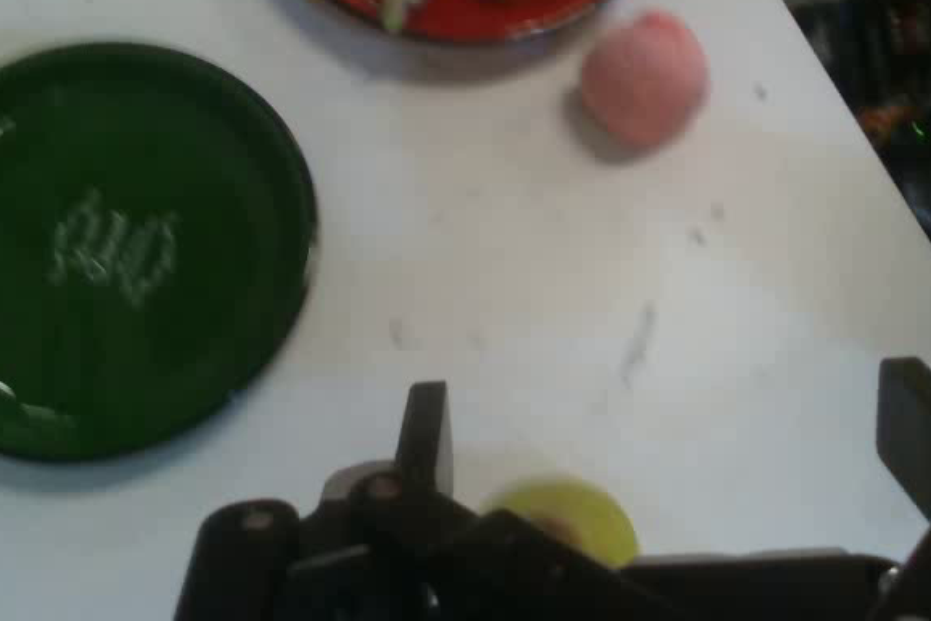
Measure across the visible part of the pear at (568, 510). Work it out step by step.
Real size ≈ 6.8 cm
Opposite edges: (510, 484), (637, 542)
Size in pixels = √((637 - 510)² + (542 - 484)²) = 140 px
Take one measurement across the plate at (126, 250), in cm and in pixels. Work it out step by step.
Real size ≈ 21.7 cm
Opposite edges: (141, 45), (141, 449)
Size in pixels = 449 - 45 = 404 px
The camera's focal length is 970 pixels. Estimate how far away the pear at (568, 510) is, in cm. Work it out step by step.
Depth = focal length · real size / size in pixels = 970 · 6.8 / 140 = 47.1 cm
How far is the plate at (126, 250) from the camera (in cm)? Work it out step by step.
Depth = focal length · real size / size in pixels = 970 · 21.7 / 404 = 52.1 cm
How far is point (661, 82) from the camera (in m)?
0.523
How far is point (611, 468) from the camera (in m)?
0.503
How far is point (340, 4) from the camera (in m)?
0.556
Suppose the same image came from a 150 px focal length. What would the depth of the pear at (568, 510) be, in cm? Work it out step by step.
Depth = focal length · real size / size in pixels = 150 · 6.8 / 140 = 7.3 cm
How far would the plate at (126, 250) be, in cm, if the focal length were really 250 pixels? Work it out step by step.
Depth = focal length · real size / size in pixels = 250 · 21.7 / 404 = 13.4 cm
